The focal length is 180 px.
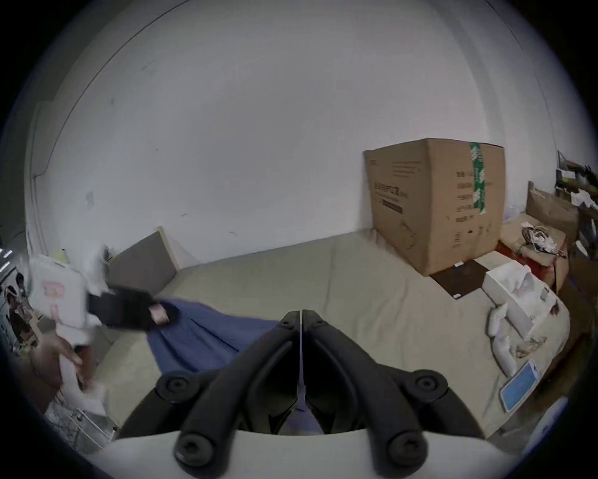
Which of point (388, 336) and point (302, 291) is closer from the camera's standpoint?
point (388, 336)

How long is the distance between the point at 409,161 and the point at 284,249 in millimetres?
838

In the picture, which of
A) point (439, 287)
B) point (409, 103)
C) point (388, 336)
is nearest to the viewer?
point (388, 336)

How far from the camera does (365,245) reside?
910mm

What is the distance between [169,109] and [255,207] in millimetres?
993

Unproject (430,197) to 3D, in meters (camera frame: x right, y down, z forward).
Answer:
(0.427, -0.137, 0.459)

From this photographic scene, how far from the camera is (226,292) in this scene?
77.5cm

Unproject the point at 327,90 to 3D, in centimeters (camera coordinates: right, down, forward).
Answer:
(17.1, -88.2, 79.4)

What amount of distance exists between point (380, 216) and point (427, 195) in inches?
18.64

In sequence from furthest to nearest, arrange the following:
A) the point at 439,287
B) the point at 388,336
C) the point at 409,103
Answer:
the point at 409,103 > the point at 439,287 > the point at 388,336

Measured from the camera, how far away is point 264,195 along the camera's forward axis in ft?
3.42

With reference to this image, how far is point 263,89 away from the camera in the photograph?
31.13 inches

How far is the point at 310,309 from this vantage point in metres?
0.57

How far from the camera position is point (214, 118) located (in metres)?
0.85

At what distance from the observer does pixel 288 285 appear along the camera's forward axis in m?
0.74

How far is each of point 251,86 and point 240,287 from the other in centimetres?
114.8

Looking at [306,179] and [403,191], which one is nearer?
[403,191]

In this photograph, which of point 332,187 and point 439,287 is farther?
point 332,187

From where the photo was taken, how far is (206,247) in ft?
3.83

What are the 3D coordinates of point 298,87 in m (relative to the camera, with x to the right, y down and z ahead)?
(0.000, -0.897, 0.790)

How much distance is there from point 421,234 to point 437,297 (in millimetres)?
235

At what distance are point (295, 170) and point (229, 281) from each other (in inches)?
28.38

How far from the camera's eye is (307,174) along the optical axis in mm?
996
